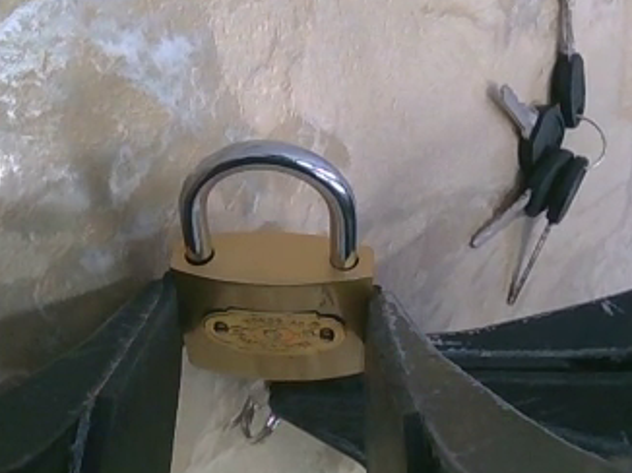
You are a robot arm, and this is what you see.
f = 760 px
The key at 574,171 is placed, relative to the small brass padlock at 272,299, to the right in this shot.
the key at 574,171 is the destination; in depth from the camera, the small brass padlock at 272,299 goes farther
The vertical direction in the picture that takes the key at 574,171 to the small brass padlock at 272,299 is down.
